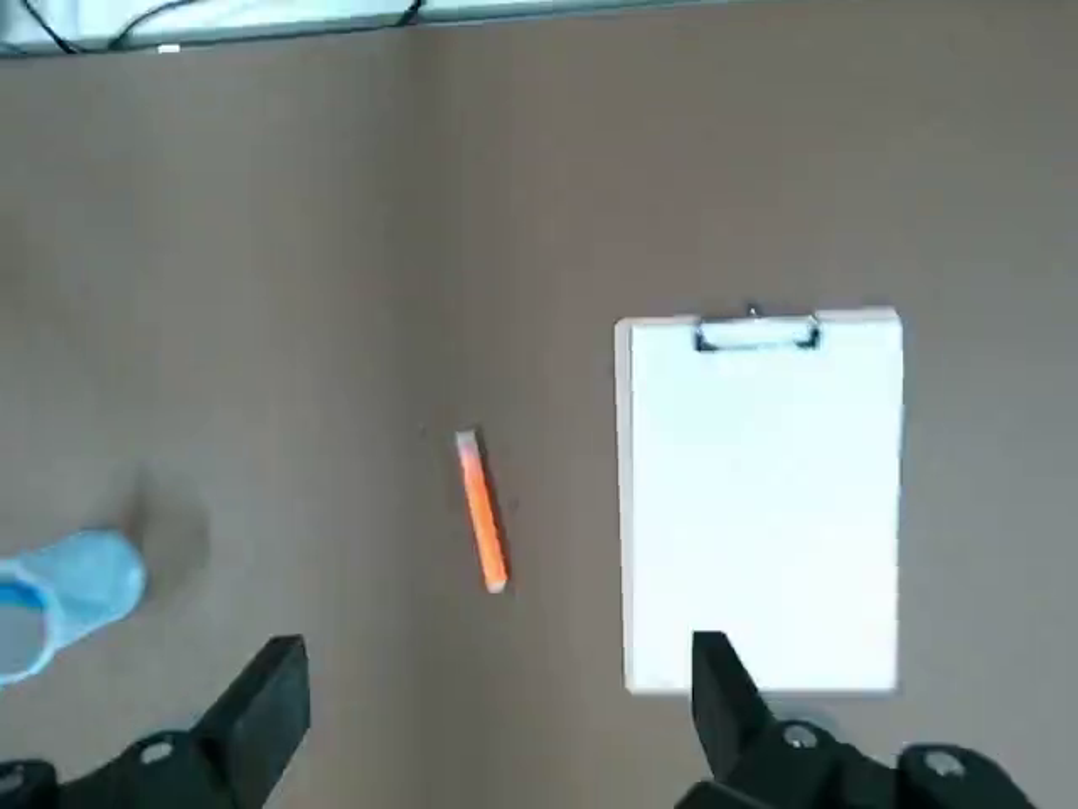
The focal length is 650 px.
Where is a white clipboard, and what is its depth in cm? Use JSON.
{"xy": [762, 422], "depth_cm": 51.5}
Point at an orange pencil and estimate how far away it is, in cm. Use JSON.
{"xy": [477, 489], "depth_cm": 53.0}
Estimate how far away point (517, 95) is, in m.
0.506
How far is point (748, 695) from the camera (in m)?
0.110
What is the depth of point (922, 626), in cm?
52.2
